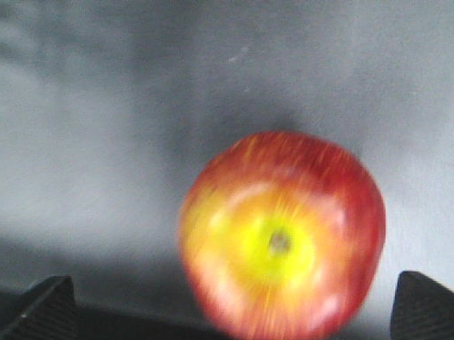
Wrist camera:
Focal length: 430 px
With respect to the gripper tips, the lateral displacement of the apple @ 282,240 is 14 mm to the right.
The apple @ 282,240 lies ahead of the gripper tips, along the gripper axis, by 16 mm.
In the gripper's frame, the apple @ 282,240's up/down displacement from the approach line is 12 mm up.
